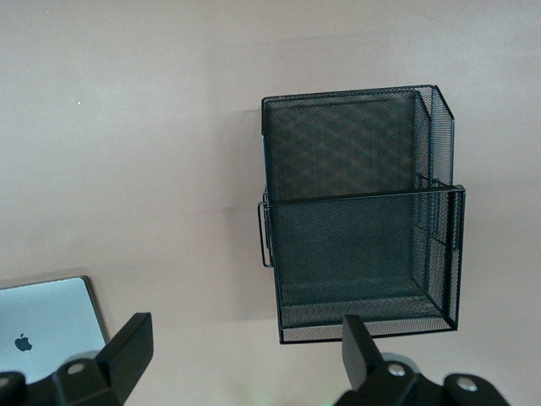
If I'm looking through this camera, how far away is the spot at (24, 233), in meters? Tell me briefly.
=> The range from the camera to the spot at (24, 233) is 0.57 meters.
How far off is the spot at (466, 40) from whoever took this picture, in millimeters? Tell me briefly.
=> The spot at (466, 40) appears at a camera distance of 501 millimeters.
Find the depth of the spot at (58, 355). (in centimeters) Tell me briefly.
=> The range from the camera to the spot at (58, 355) is 62 centimeters.
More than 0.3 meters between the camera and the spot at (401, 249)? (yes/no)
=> yes
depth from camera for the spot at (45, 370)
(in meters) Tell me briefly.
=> The z-distance from the camera to the spot at (45, 370) is 0.63 meters.
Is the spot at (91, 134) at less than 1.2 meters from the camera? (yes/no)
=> yes
